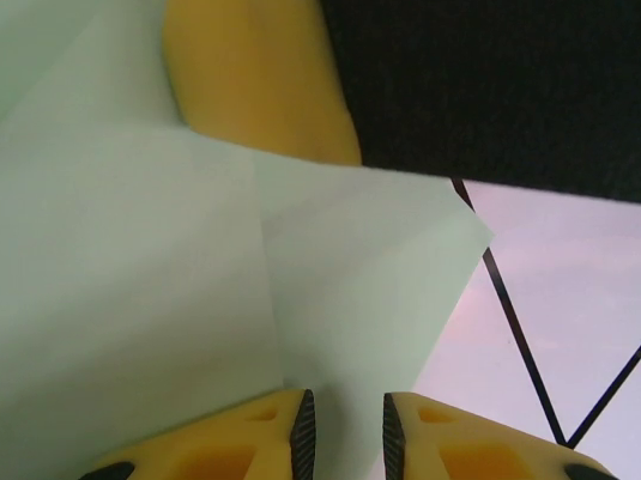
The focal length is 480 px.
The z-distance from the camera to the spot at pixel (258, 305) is 9.5 cm.
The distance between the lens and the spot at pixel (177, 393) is 8.6 cm.
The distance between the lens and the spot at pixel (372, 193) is 11.1 cm.
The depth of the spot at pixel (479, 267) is 12.7 cm.
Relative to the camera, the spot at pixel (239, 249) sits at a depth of 9.4 cm.
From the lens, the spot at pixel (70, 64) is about 8.2 cm away.
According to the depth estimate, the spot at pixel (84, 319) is 7.9 cm from the camera.
